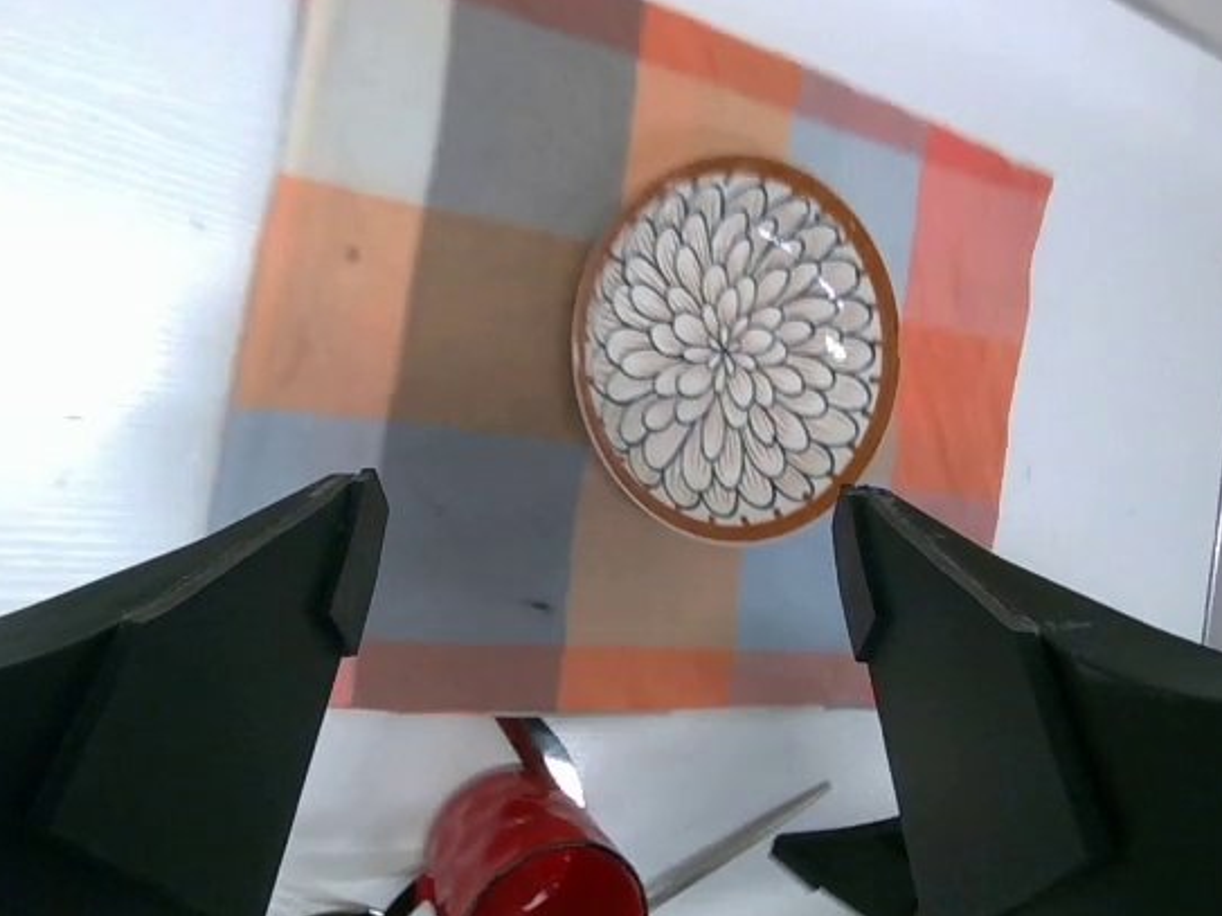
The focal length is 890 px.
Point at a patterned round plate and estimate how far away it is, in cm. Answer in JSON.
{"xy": [737, 320], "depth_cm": 49.6}
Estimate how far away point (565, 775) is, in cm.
46.3
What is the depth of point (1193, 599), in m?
0.709
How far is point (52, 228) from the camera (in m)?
0.353
